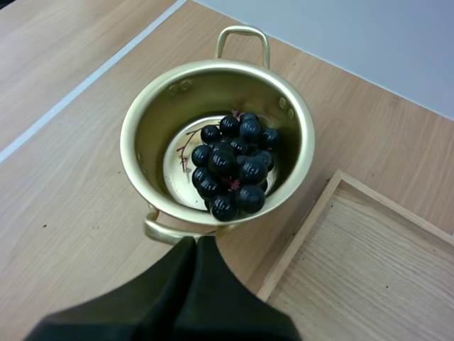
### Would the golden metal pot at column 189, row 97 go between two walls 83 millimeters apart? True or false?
false

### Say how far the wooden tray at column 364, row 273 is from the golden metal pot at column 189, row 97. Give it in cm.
around 23.9 centimeters

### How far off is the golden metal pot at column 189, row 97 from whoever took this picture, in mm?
around 292 millimeters

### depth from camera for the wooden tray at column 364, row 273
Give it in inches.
around 9.6 inches

